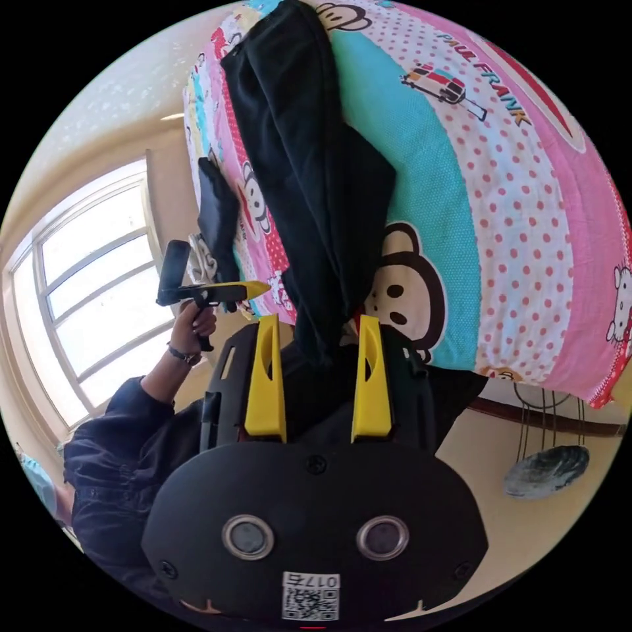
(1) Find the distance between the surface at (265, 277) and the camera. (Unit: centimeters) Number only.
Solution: 34.6
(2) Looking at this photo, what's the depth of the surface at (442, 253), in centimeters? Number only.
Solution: 9.9
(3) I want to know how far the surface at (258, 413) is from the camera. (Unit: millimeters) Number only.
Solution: 64
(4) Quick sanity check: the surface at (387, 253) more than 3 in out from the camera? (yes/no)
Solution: yes
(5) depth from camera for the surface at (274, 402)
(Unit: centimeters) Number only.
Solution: 6.8
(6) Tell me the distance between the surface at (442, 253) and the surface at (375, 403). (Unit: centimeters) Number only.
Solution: 10.3
